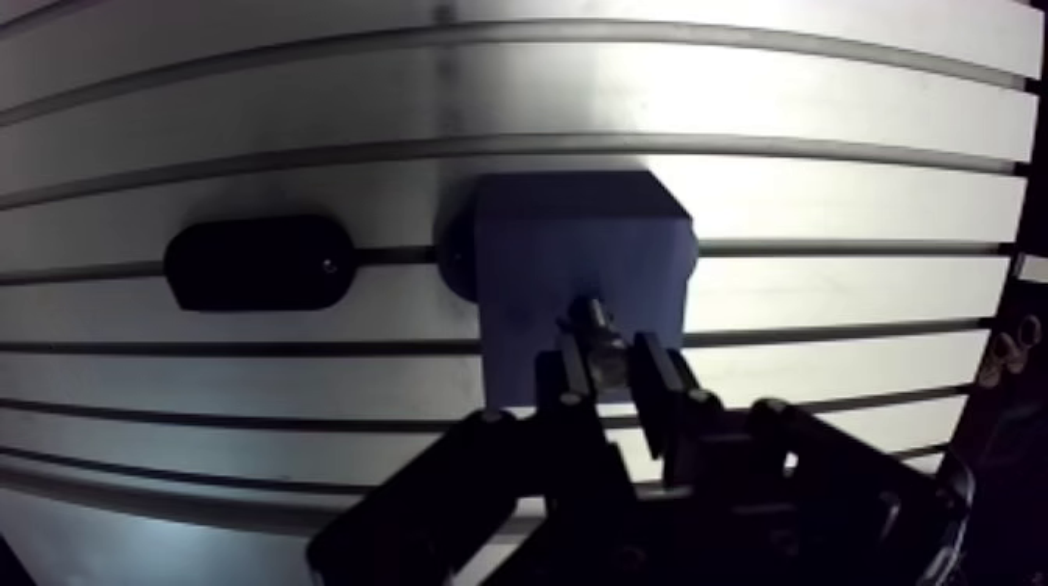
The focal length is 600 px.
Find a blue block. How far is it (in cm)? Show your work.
Pixel: (546, 256)
Edge pixels: (473, 302), (692, 224)
Apparent span = sqrt((692 - 473)^2 + (302 - 224)^2) = 232 px
True span ≈ 8.0 cm
Distance = focal length * true span / apparent span = 600 * 8.0 / 232 = 20.7 cm
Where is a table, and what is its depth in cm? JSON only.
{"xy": [782, 94], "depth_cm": 23.8}
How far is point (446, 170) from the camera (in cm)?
26.0
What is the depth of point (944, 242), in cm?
27.2
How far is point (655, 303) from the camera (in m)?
0.208
